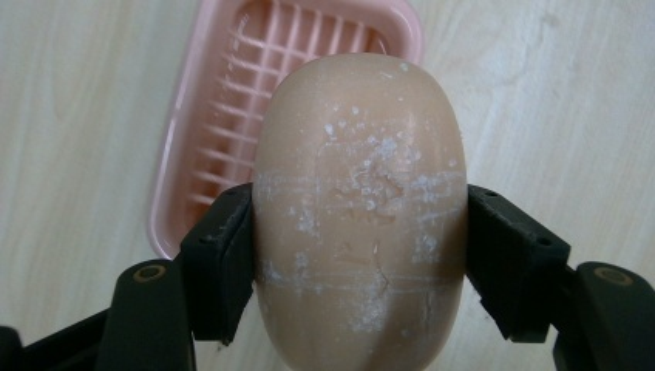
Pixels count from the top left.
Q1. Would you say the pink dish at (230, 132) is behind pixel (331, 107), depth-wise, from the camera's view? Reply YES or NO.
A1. YES

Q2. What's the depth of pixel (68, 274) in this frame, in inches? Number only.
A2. 6.3

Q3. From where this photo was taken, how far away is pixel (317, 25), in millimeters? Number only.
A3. 136

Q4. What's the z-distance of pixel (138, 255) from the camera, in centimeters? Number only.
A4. 15.9

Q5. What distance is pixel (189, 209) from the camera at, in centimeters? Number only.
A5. 13.6

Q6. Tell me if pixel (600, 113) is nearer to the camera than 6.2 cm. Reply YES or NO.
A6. NO

